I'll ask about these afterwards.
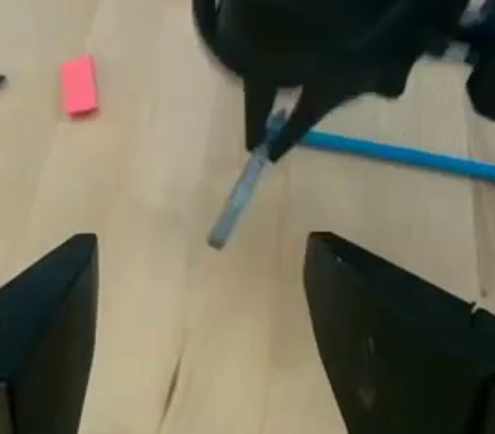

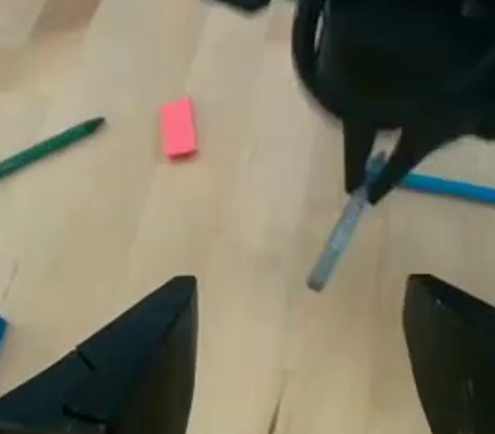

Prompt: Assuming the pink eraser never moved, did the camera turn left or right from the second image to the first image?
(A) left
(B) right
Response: (B) right

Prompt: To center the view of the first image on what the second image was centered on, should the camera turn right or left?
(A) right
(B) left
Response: (B) left

